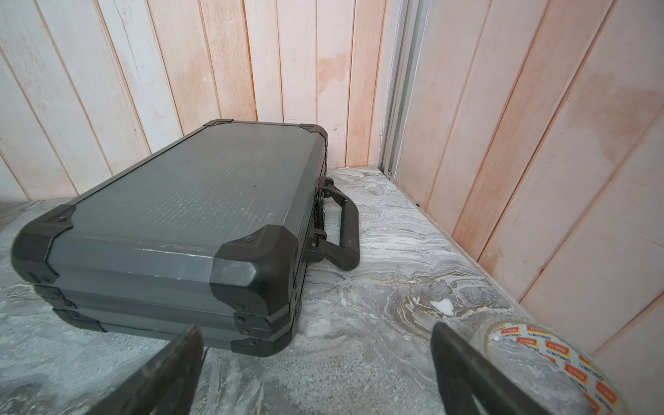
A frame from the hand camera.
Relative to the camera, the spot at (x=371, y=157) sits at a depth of 21.0 in.
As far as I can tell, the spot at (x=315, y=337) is 8.5 in from the camera.
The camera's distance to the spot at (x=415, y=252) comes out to 12.0 in.
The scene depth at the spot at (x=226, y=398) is 7.1 in.
